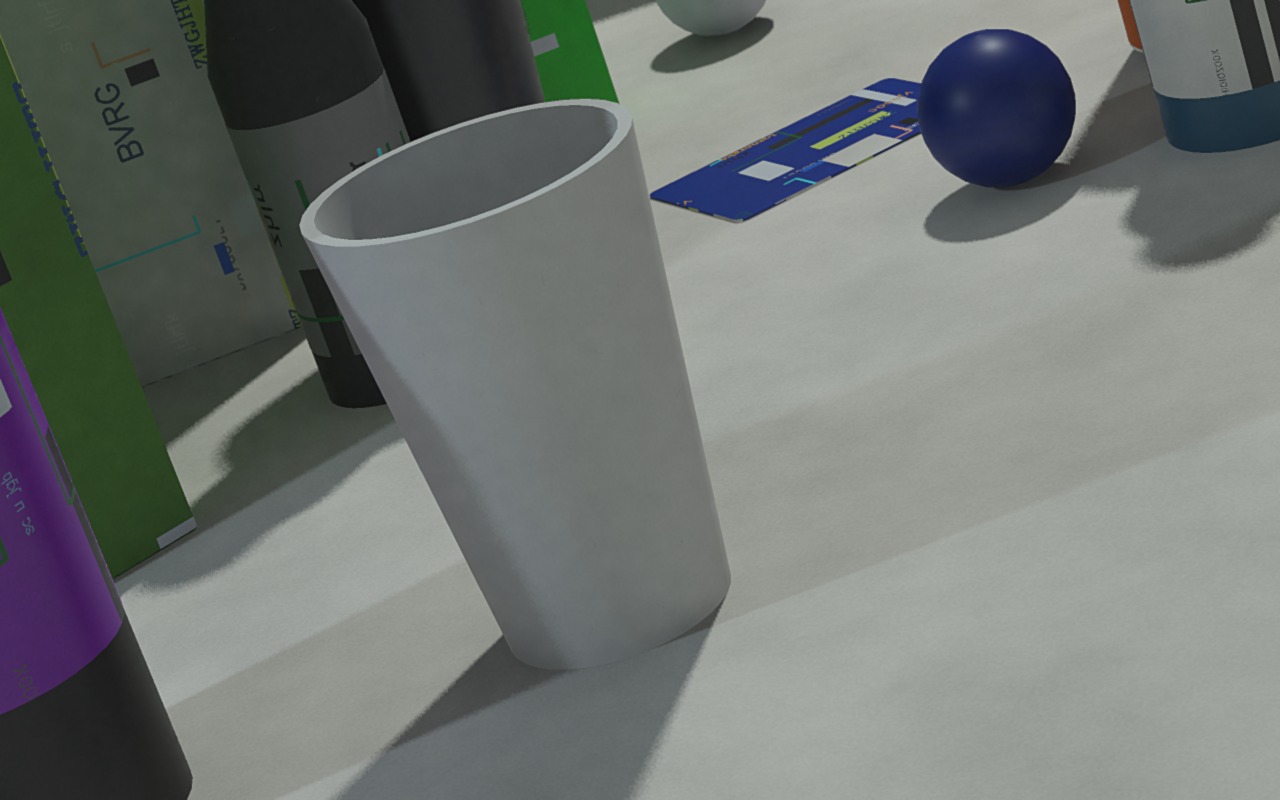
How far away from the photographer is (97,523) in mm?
805

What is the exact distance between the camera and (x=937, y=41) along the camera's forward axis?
1.003 meters

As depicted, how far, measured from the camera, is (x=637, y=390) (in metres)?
0.662

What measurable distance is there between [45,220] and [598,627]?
194mm

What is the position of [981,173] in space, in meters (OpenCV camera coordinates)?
(0.087, -0.058, 0.852)

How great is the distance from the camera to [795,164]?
3.070 feet

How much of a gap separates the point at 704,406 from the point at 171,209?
0.202 m

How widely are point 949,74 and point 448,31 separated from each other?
132mm

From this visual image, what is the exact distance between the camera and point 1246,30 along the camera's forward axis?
825 millimetres

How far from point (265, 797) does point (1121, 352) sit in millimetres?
216

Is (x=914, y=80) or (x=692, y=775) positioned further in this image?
(x=914, y=80)

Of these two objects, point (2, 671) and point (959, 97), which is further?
point (959, 97)

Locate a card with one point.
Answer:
(800, 154)

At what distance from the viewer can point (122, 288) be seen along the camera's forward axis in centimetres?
92.7

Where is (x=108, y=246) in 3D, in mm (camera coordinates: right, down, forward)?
(-147, -42, 923)

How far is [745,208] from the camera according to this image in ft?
2.999

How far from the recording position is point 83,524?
2.188ft

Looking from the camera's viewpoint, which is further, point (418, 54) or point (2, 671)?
point (418, 54)
